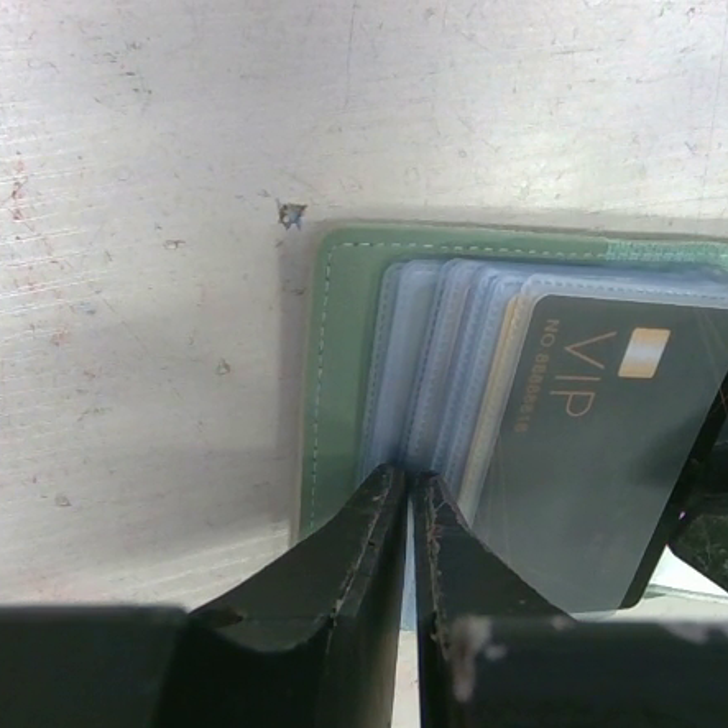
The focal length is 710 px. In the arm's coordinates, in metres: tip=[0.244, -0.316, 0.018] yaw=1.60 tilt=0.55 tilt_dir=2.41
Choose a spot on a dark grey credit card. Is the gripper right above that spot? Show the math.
Dark grey credit card: pixel (631, 367)
Spot straight below the gripper: (390, 457)
Offset right in the picture ≈ 0.045 m
Offset up in the picture ≈ 0.024 m
Picture right, in the arm's axes = (cos(yaw), sin(yaw)) = (cos(1.60), sin(1.60)) = (-0.029, 1.000)
Picture up, in the arm's axes = (-sin(yaw), cos(yaw)) = (-1.000, -0.029)
Move = offset right * picture right + offset up * picture up = 0.045 * (-0.029, 1.000) + 0.024 * (-1.000, -0.029) = (-0.025, 0.044) m
Target = tip + move = (0.244, -0.316) + (-0.025, 0.044) = (0.219, -0.272) m
Distance to move = sqrt((-0.025)^2 + 0.044^2) = 0.051 m
Lined up (within 0.02 m)? 0.051 >= 0.02, so no
